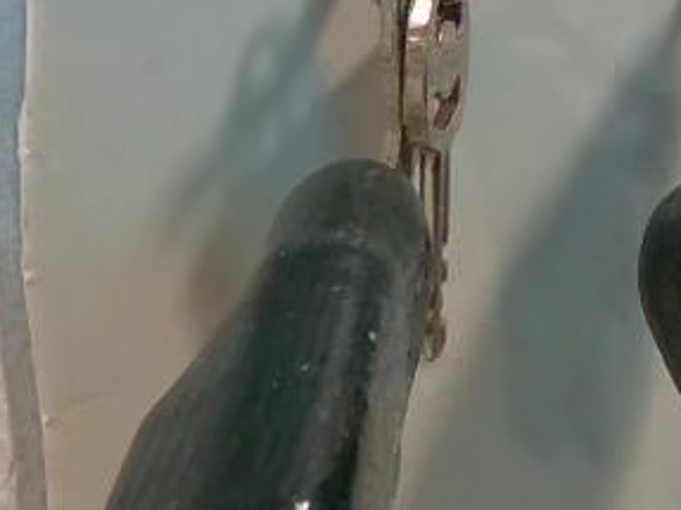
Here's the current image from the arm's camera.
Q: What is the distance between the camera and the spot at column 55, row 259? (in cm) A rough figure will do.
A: ~14 centimetres
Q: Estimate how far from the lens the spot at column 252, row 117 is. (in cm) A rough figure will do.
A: ~14 centimetres
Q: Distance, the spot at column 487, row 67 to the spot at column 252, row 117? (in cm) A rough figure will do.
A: ~4 centimetres
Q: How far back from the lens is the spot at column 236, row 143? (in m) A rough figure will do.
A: ~0.14 metres
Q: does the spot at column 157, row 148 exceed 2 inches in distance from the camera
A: yes
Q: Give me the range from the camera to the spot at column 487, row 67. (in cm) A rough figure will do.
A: ~14 centimetres
